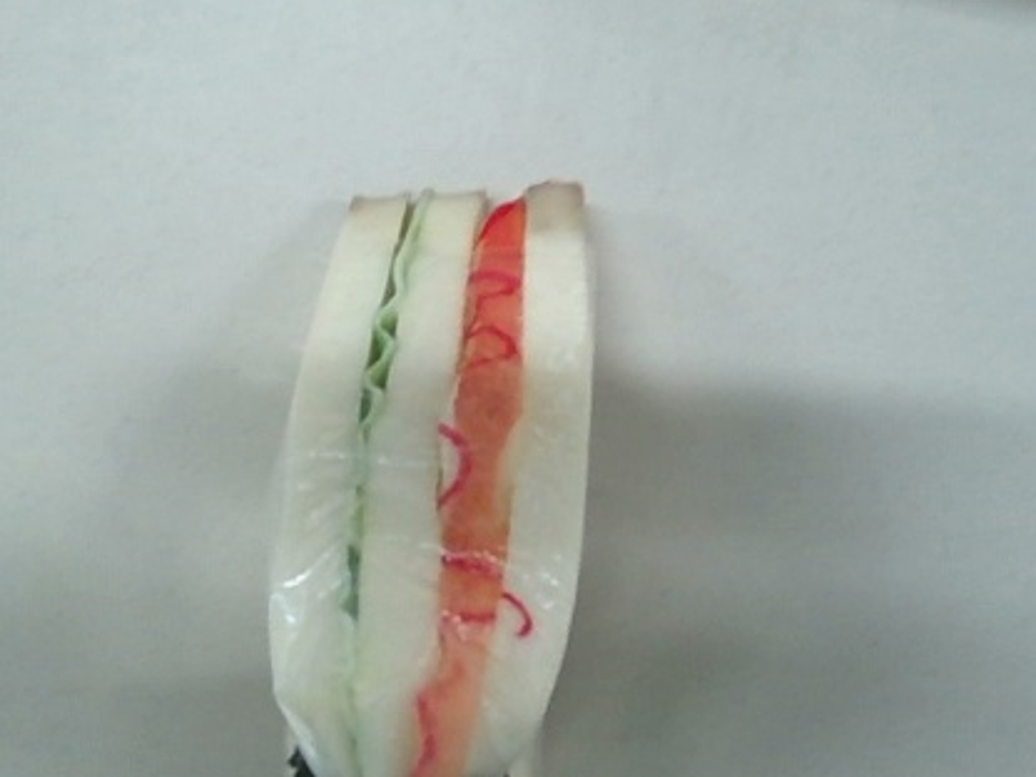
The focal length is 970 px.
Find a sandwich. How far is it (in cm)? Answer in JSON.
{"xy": [439, 531], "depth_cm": 13.6}
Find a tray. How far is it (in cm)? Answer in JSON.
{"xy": [927, 359], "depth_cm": 20.4}
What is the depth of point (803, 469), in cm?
20.9
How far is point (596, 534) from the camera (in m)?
0.212
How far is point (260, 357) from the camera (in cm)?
20.3
